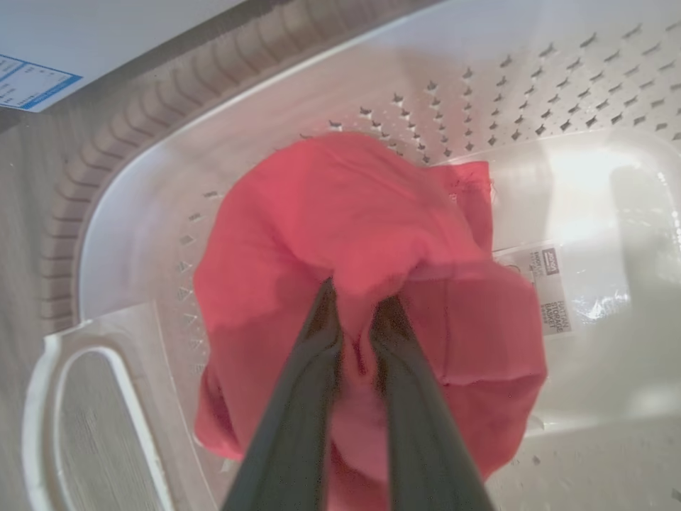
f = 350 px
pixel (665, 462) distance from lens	0.172 m
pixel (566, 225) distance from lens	0.203 m
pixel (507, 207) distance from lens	0.212 m
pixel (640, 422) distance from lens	0.194 m
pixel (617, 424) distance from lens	0.203 m
